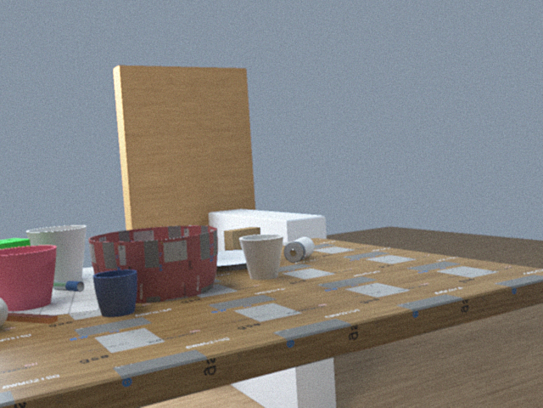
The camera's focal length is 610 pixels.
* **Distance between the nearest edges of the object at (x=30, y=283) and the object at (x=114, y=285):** 87 millimetres
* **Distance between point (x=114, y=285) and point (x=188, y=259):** 106 millimetres
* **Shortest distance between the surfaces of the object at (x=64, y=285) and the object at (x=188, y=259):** 36 millimetres
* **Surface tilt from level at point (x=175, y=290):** 76 degrees
